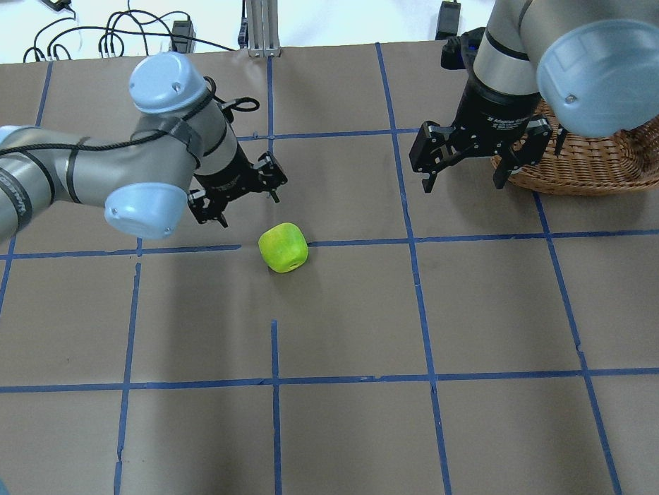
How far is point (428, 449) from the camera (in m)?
0.73
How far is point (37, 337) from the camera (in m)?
0.84
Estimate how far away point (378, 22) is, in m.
1.20
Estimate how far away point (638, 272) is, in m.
0.83
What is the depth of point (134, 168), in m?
0.50
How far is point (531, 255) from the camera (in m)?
0.85
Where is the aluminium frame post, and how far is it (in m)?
(263, 37), 1.021 m
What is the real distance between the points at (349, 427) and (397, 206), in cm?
39.9
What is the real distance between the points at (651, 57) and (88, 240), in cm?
82.8
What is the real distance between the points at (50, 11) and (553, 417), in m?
1.44
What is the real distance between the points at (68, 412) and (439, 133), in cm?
67.6
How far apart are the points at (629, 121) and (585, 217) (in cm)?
61.1
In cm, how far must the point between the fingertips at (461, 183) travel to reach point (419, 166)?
8.7
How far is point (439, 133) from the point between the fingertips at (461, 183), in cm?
11.1
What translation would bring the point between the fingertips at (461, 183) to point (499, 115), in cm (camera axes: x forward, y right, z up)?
-14.4, -2.0, 4.9
